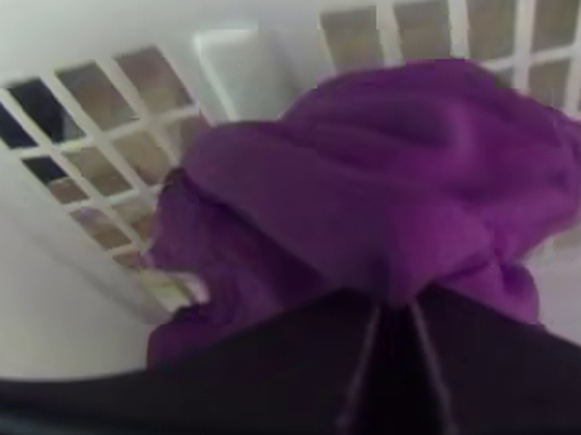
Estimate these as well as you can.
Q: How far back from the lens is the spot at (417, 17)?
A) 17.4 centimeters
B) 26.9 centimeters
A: A
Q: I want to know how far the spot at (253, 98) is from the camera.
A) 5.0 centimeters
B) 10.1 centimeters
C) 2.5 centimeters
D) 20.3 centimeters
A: D
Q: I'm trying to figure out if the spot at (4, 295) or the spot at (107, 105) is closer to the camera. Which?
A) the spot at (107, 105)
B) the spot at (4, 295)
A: A
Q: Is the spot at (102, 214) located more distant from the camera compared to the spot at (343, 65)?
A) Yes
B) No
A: A
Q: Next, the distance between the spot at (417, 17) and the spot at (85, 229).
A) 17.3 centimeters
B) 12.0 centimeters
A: A
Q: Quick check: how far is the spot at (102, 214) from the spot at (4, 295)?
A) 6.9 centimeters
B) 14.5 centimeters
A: A
